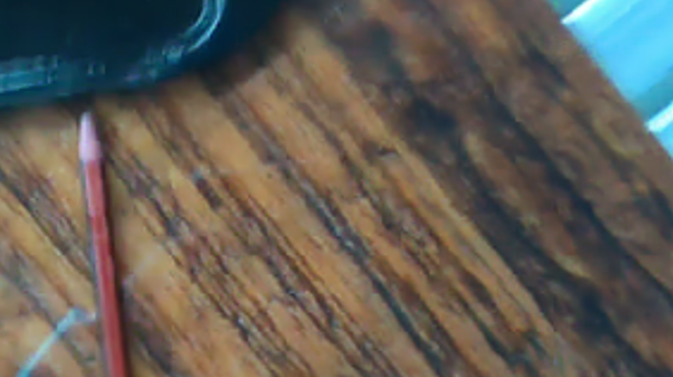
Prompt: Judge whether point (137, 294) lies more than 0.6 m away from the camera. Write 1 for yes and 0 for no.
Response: 0

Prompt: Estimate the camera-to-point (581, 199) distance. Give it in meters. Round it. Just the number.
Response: 0.31

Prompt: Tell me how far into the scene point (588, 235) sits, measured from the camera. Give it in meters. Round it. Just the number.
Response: 0.31

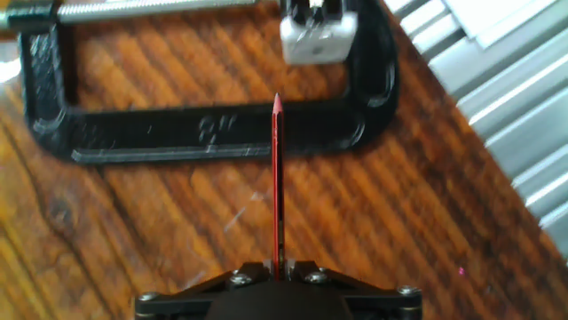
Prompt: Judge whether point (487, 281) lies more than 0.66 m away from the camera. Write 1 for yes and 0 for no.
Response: 0

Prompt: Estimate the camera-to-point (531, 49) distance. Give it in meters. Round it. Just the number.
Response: 0.32

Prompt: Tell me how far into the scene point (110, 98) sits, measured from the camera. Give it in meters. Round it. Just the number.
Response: 0.32

